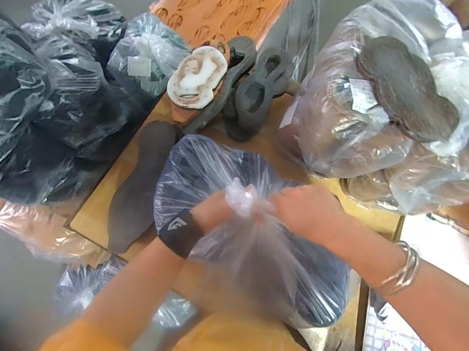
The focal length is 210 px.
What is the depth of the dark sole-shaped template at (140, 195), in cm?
49.6
